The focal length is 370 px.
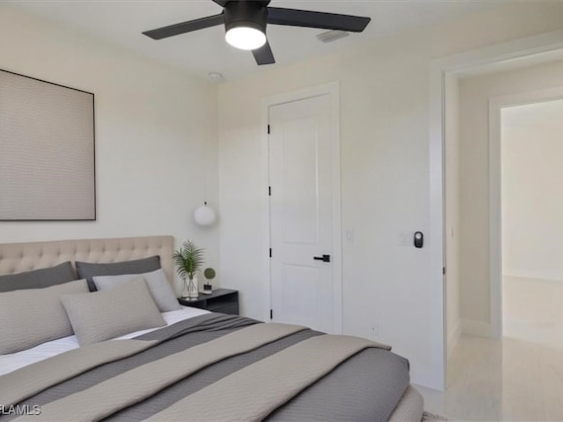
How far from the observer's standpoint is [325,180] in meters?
3.36

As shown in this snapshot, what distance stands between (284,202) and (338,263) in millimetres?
814

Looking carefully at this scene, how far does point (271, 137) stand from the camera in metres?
3.71

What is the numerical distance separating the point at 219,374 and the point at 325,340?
2.04 ft

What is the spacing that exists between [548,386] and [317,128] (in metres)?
2.76

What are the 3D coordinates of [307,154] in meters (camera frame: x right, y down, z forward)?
(0.24, -0.53, 3.47)

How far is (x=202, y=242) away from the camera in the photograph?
3.88m

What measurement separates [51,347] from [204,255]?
75.8 inches

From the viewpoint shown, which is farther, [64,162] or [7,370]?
[64,162]

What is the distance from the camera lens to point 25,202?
2.57 m

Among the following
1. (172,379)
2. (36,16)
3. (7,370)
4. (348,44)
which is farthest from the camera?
(348,44)

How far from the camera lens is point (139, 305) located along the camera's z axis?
7.78ft

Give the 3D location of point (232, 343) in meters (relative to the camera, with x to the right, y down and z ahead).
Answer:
(-0.25, 0.67, 1.88)

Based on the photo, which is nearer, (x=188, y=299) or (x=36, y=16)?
(x=36, y=16)

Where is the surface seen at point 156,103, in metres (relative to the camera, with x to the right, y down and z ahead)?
(-1.15, -1.00, 3.47)

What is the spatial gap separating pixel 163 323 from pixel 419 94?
249 cm

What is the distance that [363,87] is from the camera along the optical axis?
3.14m

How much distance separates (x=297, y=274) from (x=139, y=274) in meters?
1.43

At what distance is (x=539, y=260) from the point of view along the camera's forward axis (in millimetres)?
6749

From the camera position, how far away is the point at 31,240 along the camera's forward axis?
261 cm

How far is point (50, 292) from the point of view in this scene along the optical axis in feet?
7.32

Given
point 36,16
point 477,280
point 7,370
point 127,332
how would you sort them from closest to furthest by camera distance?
point 7,370, point 127,332, point 36,16, point 477,280

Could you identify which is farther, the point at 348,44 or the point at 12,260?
the point at 348,44
